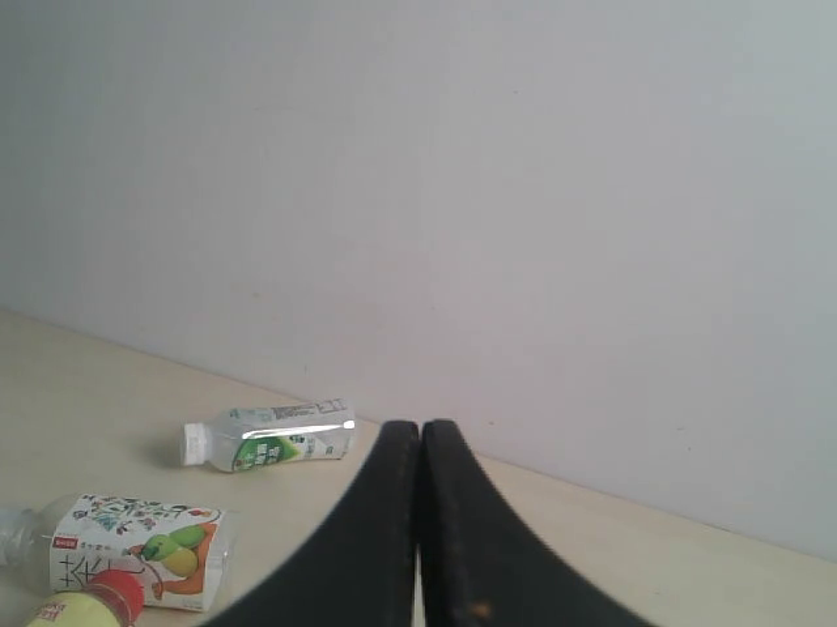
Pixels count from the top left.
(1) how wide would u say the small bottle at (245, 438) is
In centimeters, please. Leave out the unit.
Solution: 5.6
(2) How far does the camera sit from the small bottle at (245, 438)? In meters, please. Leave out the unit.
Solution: 0.638
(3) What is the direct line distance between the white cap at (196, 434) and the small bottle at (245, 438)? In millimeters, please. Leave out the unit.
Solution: 46
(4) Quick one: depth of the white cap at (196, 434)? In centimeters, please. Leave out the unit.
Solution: 63.3
